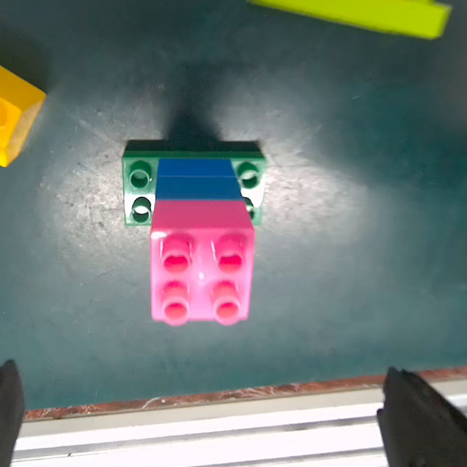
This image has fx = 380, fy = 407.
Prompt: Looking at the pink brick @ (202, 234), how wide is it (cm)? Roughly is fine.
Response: Somewhere near 3 cm.

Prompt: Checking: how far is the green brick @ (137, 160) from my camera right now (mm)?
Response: 165 mm from the camera.

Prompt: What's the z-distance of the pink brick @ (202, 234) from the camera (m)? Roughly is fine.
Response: Roughly 0.12 m.

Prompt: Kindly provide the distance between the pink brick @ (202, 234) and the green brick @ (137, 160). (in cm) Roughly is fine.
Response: Close to 6 cm.

